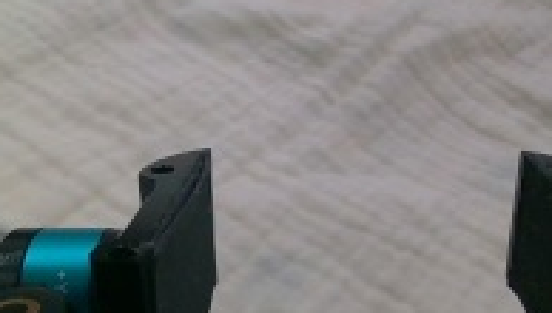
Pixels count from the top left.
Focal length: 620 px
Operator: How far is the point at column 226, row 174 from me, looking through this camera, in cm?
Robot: 18.8
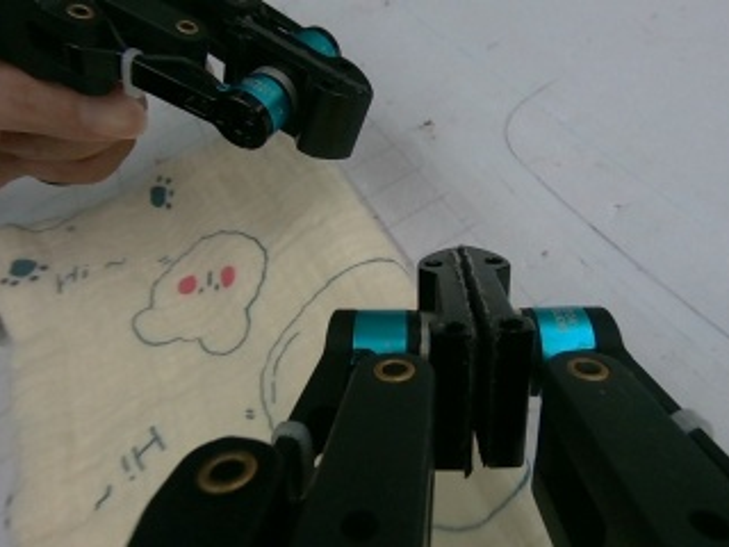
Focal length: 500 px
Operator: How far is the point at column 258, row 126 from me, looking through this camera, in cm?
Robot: 12.5
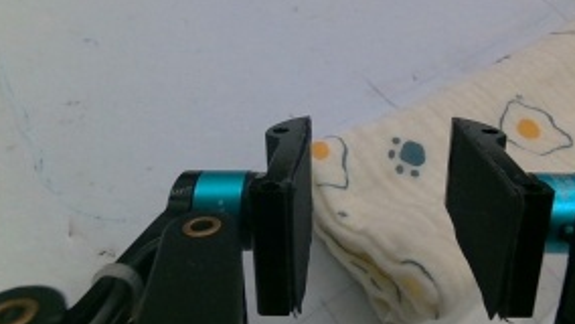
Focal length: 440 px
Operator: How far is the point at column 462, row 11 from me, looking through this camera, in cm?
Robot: 23.6
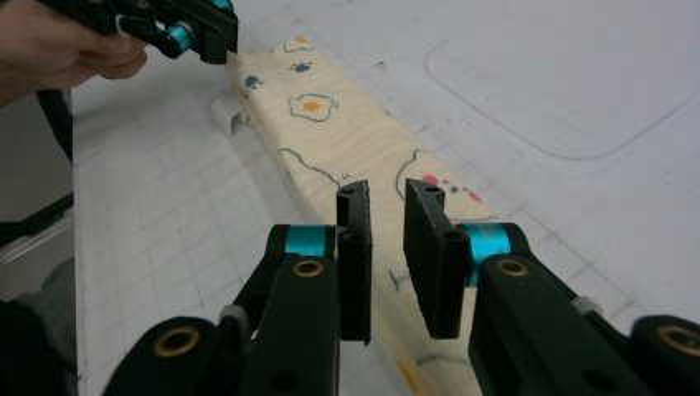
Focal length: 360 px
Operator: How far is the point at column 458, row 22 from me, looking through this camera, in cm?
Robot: 28.0
